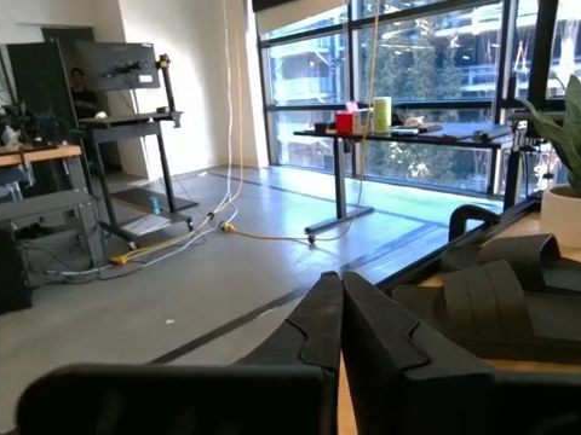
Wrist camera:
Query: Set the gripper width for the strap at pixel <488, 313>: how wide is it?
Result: 2.6 inches
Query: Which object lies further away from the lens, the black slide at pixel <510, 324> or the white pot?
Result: the white pot
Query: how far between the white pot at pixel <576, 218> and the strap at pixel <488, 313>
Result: 12.6 inches
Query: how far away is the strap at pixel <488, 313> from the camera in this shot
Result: 13.9 inches
